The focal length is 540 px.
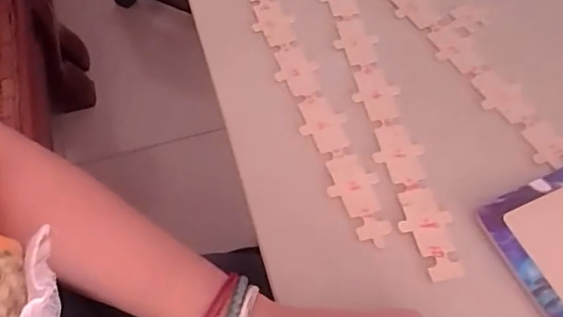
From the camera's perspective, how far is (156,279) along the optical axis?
322 mm

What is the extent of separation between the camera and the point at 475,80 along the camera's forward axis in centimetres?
45.1

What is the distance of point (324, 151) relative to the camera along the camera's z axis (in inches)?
16.46

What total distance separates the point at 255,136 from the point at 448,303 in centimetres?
17.7

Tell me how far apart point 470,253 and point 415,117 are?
0.363ft

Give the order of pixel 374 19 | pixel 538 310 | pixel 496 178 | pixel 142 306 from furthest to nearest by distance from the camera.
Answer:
pixel 374 19, pixel 496 178, pixel 538 310, pixel 142 306

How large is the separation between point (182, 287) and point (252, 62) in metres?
0.21

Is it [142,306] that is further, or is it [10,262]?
[142,306]

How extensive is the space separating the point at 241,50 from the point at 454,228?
0.22 m

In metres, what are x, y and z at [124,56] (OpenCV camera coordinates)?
(-0.458, -0.299, 1.525)

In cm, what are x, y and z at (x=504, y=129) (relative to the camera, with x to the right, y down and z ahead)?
(16.7, -2.3, 42.9)

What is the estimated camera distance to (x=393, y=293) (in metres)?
0.37

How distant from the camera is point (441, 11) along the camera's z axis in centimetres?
48.2

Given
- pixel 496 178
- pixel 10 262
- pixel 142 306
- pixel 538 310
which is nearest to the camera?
pixel 10 262

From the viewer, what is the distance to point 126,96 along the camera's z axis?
5.281ft

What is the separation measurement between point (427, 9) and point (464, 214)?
192mm

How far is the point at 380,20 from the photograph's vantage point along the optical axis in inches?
18.81

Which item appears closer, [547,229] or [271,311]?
[271,311]

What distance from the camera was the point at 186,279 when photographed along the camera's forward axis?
1.062 feet

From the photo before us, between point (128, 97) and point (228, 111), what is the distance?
126.0 centimetres

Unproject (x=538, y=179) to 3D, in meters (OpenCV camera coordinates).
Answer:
(0.181, 0.014, 0.406)

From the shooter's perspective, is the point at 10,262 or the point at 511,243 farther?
the point at 511,243

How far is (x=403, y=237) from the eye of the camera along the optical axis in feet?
1.27
